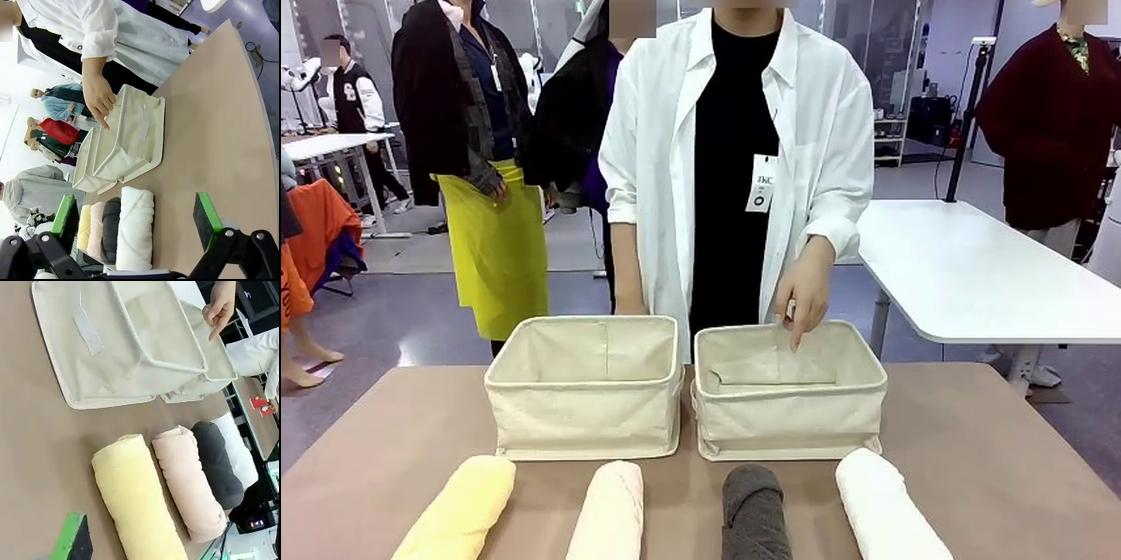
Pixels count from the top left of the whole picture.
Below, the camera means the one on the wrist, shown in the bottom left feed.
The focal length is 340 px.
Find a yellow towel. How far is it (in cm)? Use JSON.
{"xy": [143, 515], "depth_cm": 42.4}
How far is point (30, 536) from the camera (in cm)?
31.6
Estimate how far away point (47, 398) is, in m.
0.422
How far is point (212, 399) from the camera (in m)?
1.112
